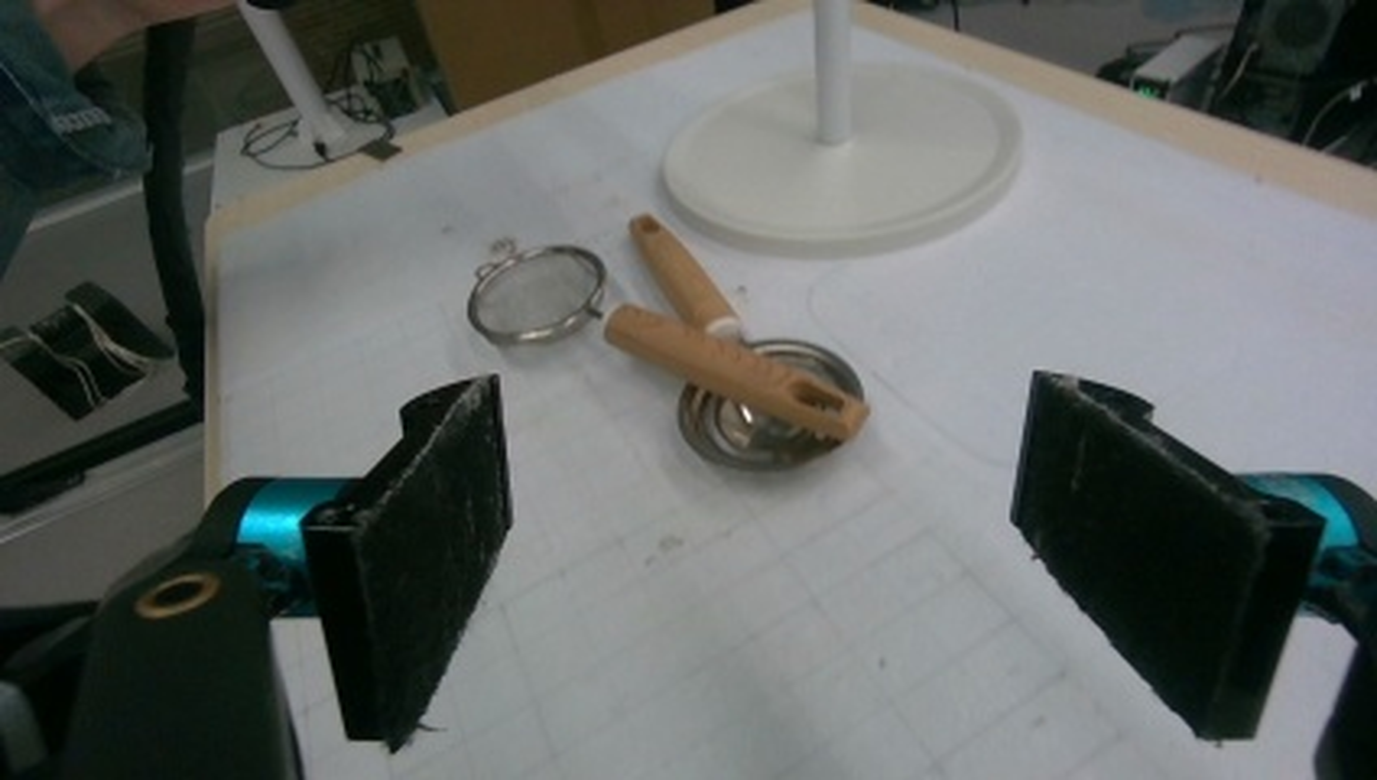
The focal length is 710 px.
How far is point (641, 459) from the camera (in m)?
0.289
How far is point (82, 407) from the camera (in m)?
1.493
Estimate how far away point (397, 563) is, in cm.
6.9
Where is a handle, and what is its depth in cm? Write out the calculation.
Pixel: (725, 365)
Edges: (725, 398), (744, 349)
Apparent span = √((744 - 725)² + (398 - 349)²) = 53 px
Real span ≈ 2.0 cm
Distance from the camera = focal length · real span / apparent span = 710 · 2.0 / 53 = 26.8 cm
